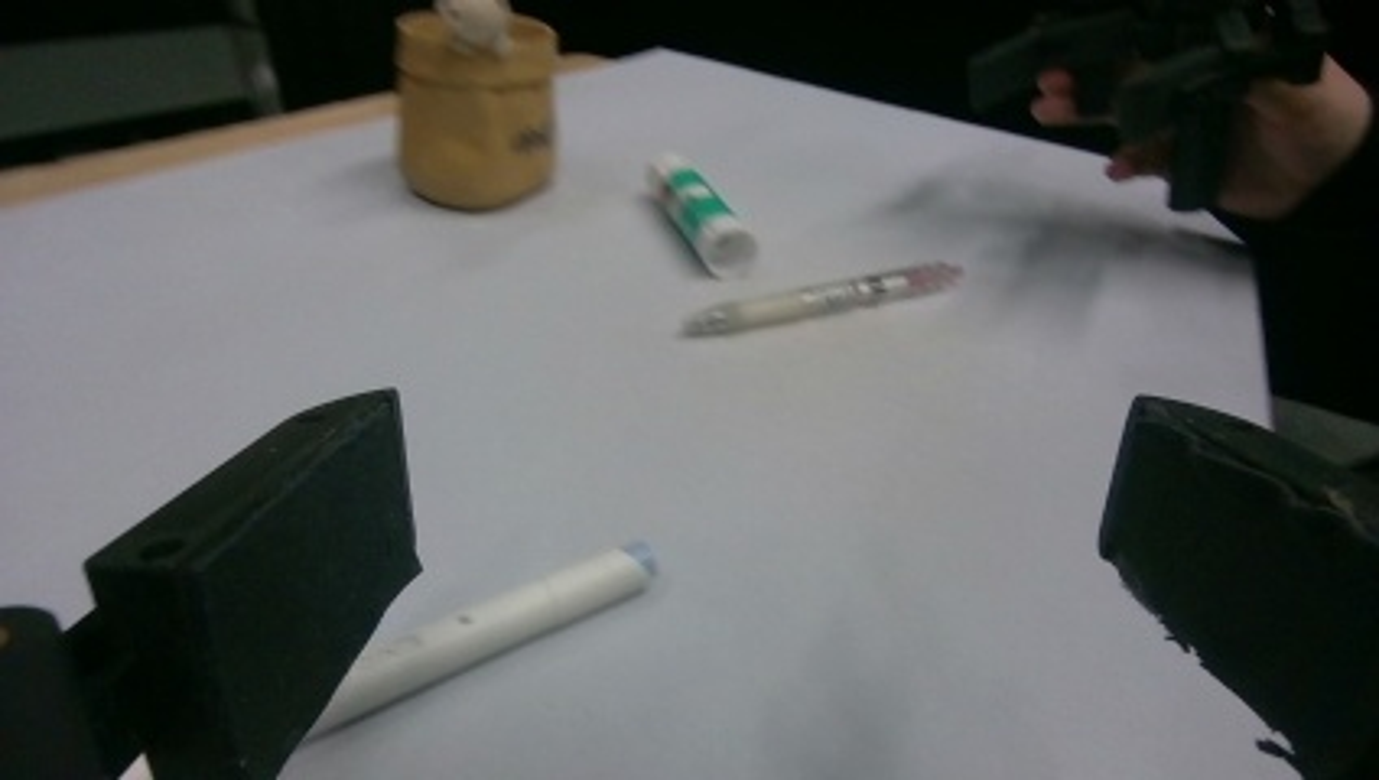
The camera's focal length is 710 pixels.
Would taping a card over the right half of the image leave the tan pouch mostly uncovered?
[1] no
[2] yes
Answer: 2
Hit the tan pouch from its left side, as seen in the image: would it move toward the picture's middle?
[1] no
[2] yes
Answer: 2
